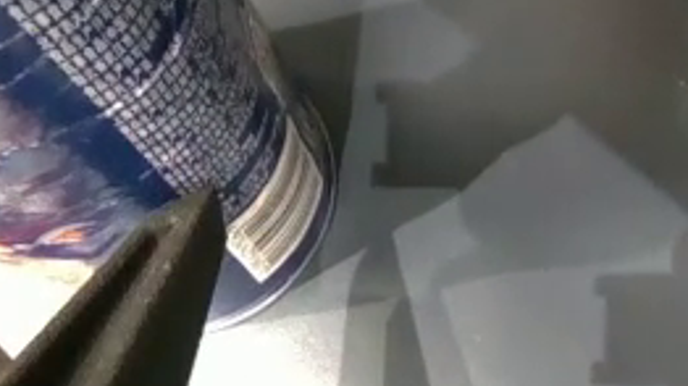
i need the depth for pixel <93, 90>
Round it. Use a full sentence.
The distance between the lens and pixel <93, 90> is 12 centimetres.
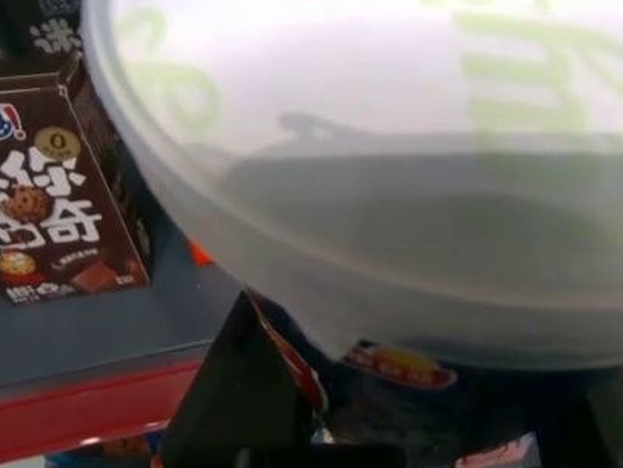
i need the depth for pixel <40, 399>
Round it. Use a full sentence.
The distance between the lens and pixel <40, 399> is 32 centimetres.
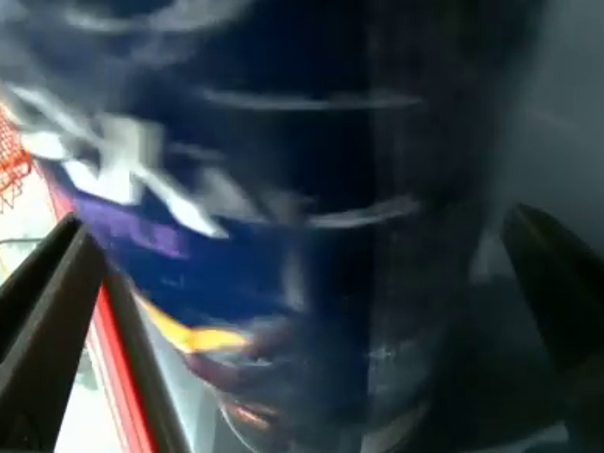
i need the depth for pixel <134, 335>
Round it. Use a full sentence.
The distance between the lens and pixel <134, 335> is 18 centimetres.
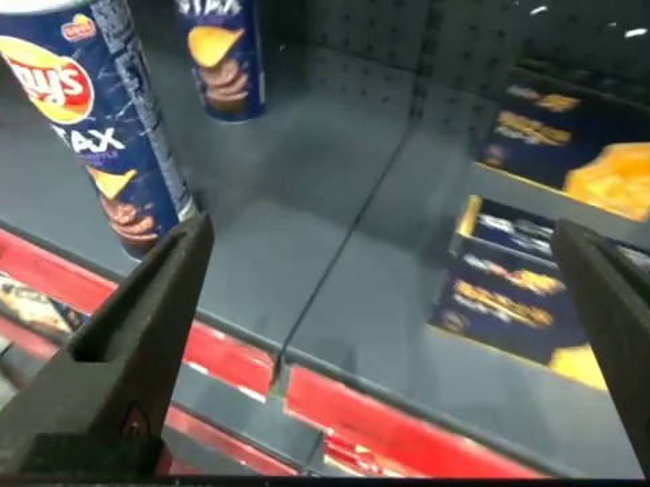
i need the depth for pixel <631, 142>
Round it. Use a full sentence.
The distance between the lens and pixel <631, 142> is 38 centimetres.
